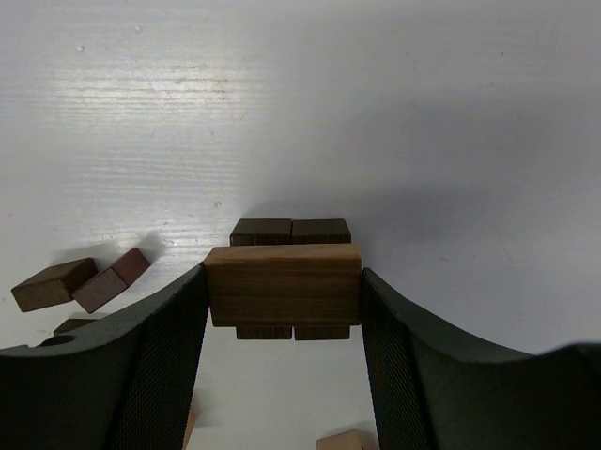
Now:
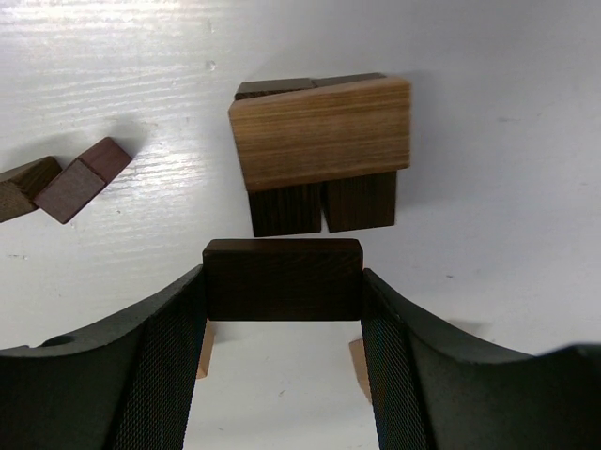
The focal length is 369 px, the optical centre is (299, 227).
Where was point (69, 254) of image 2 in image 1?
hidden
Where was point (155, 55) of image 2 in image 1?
[179, 194]
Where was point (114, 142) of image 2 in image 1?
[139, 251]
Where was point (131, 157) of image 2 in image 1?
[150, 264]
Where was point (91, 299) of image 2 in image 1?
hidden
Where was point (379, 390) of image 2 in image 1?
on the gripper
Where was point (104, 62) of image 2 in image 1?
[142, 196]
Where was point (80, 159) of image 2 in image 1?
[111, 268]
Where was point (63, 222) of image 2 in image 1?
[90, 312]
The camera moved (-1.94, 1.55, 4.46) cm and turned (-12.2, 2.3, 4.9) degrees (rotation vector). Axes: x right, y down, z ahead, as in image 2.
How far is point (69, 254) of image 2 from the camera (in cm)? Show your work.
Same point in image 1: hidden, so can't triangulate
Estimated depth ≈ 18.9 cm
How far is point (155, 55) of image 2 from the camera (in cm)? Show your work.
Same point in image 1: (179, 194)
Lens distortion: small
Without the rotation = (179, 194) rotated by (12.2, -2.3, -4.9) degrees = (151, 123)
Shift in y = 123 - 55 = 68 px
Pixels from centre = 123 - 227 = -104 px
Depth = (focal length × move down - pixels from centre × move ahead) / shift = (369 × 1.55 - (-104) × 4.46) / 68 = (571.95 - (-463.84)) / 68 = 1035.79 / 68 = 15.2 cm
